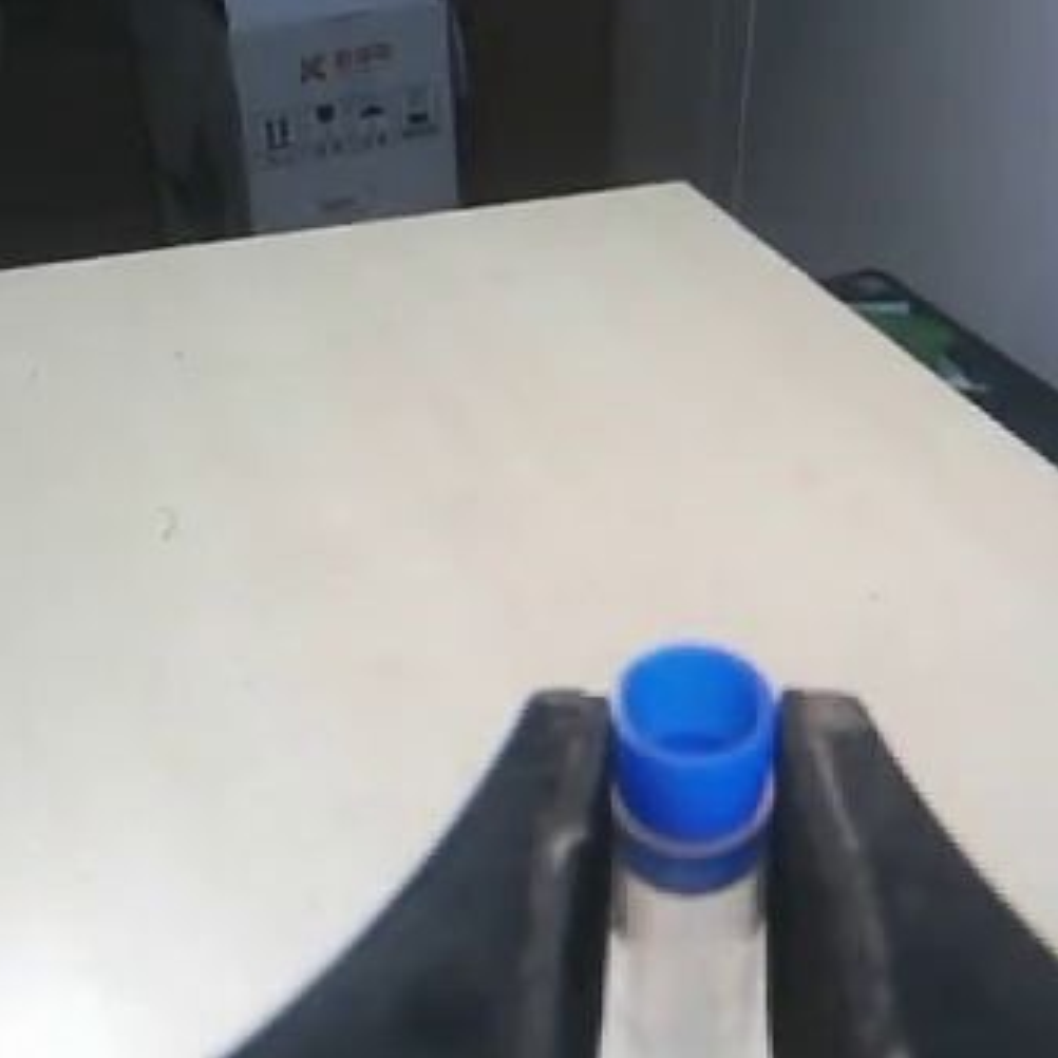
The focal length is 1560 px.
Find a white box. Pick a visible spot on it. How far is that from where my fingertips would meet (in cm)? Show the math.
Where the fingertips would meet: pixel (694, 802), depth ≈ 12.0 cm
White box: pixel (337, 17), depth ≈ 136.4 cm
Forward = object depth − fingertip depth = 136.4 − 12.0 = 124.4 cm
Right of the fingertips ≈ -31.7 cm
Down from the fingertips ≈ -35.5 cm
Distance = √(forward² + right² + down²) = √(124.4² + (-31.7)² + (-35.5)²) = 133.2 cm
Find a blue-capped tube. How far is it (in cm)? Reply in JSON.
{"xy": [695, 707], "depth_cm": 11.4}
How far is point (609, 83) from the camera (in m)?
1.720
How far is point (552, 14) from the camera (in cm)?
164.7
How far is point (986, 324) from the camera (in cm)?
118.8
